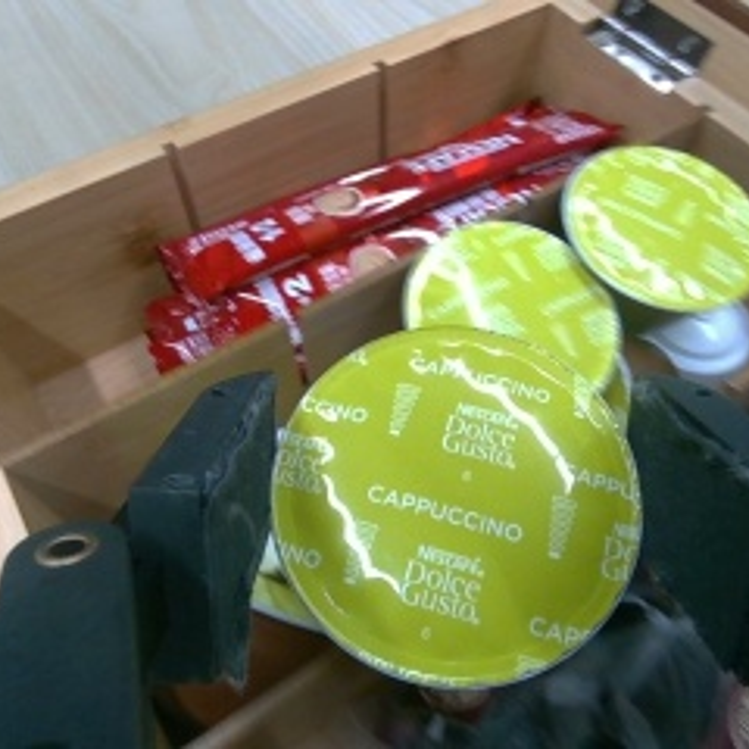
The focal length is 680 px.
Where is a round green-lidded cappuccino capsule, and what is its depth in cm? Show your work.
Pixel: (450, 507)
Edges: (273, 507), (638, 507)
Apparent size = 638 - 273 = 365 px
Real size ≈ 4.3 cm
Depth = focal length · real size / apparent size = 680 · 4.3 / 365 = 8.0 cm
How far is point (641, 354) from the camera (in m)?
0.186
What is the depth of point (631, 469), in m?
0.081
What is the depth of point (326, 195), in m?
0.201
